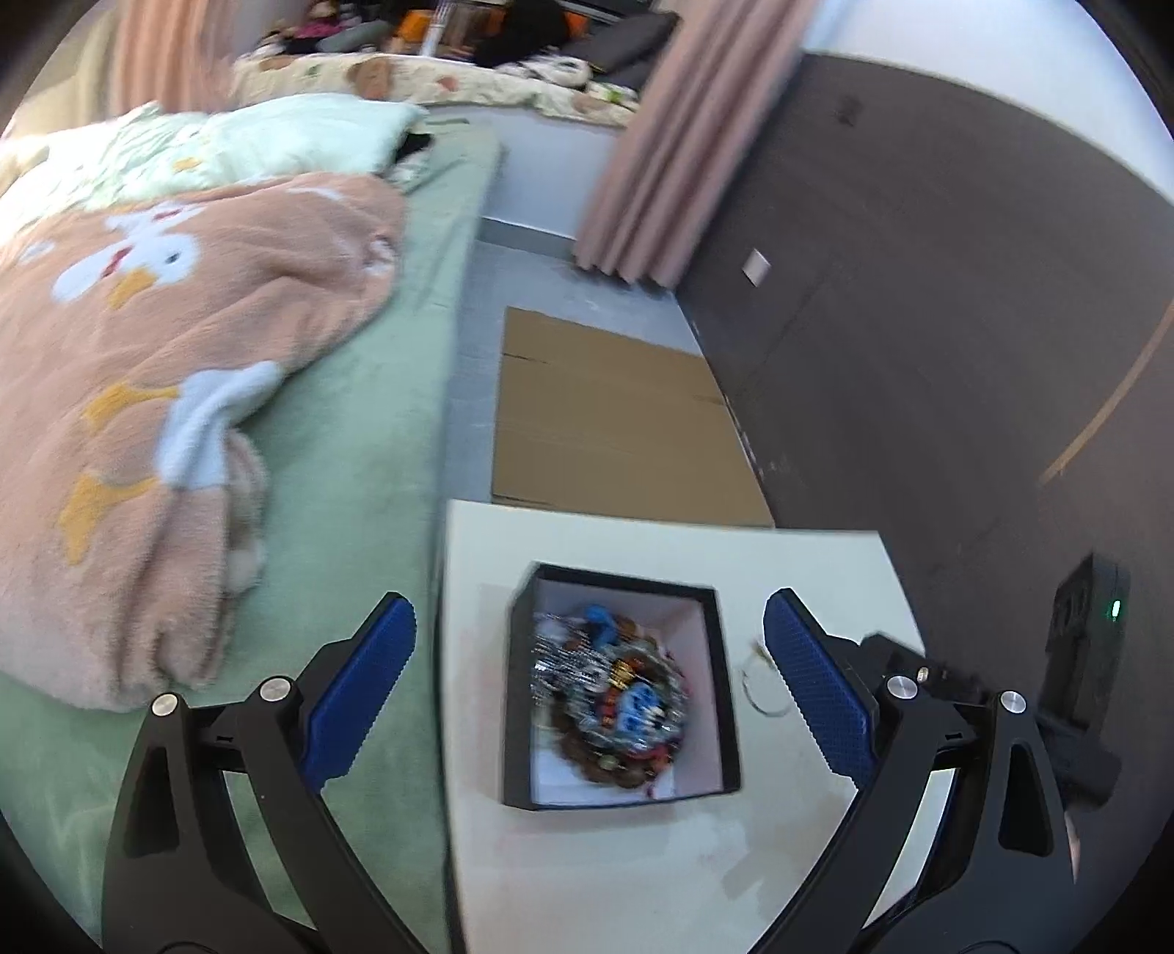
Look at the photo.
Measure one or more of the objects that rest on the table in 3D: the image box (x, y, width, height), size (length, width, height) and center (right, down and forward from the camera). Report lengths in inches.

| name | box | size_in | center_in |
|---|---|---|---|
| black open box | [502, 564, 239, 247] | [4.8, 4.4, 2.4] | [0.6, 4.5, 8.4] |

